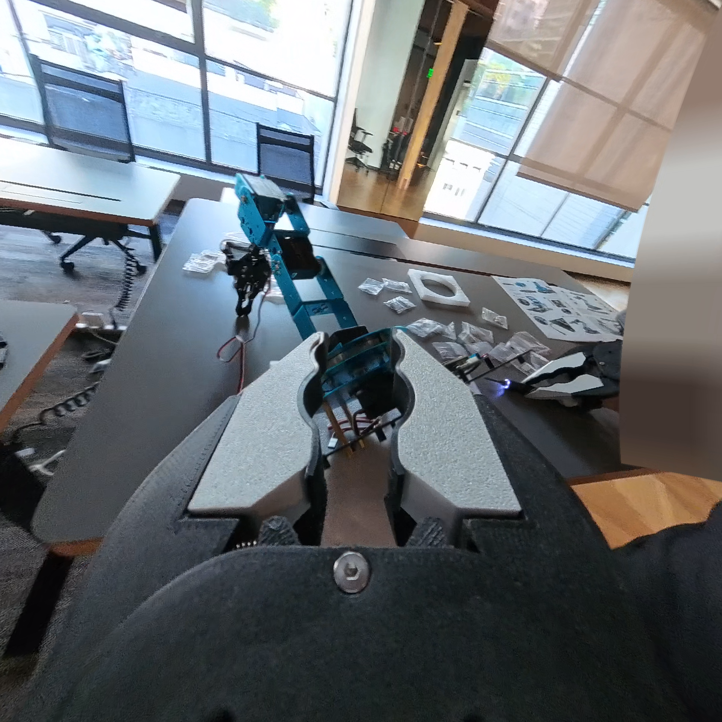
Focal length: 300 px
The additional distance from the camera to the black table at x=164, y=351, beyond the blue metal robot arm kit at x=353, y=367, is 11.3 cm.
The z-distance from the camera to the printed instruction sheet at x=558, y=304 is 81.2 cm.
As the crow flies, the blue metal robot arm kit at x=353, y=367 to the printed instruction sheet at x=558, y=304 is 78.7 cm.
Ranking point x=565, y=325 and point x=301, y=694 by depth, the farther comes out as point x=565, y=325.
Looking at point x=198, y=39 and point x=704, y=555, the camera sits closer to point x=704, y=555.
